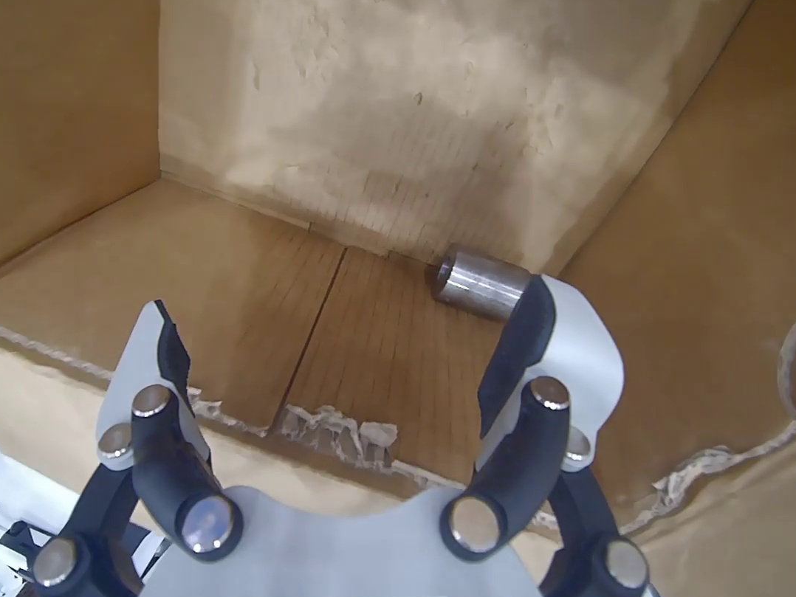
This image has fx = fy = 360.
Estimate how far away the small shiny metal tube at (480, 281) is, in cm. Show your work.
Real size ≈ 3.7 cm
Opposite edges: (470, 310), (489, 257)
Size in the image = √((489 - 470)² + (310 - 257)²) = 56 px
Depth = focal length × real size / size in the image = 360 × 3.7 / 56 = 23.8 cm
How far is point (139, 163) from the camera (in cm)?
23.5
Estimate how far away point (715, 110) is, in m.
0.163
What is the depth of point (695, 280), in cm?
15.1
